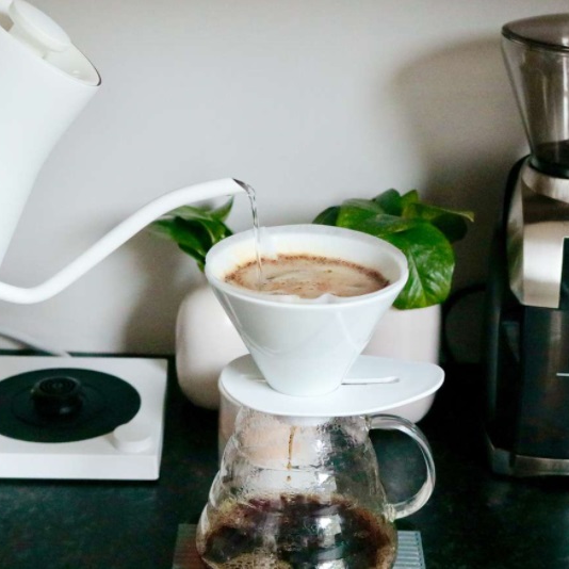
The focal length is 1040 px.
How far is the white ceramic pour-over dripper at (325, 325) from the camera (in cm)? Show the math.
Endpoints: (204, 273), (409, 273)
True span ≈ 15.7 cm
Span in the image = 409 - 204 = 205 px
Depth = focal length * true span / span in the image = 1040 * 15.7 / 205 = 79.6 cm
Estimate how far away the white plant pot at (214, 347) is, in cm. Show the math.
Endpoints: (209, 286), (209, 409)
True span ≈ 14.0 cm
Span in the image = 409 - 286 = 123 px
Depth = focal length * true span / span in the image = 1040 * 14.0 / 123 = 118.4 cm
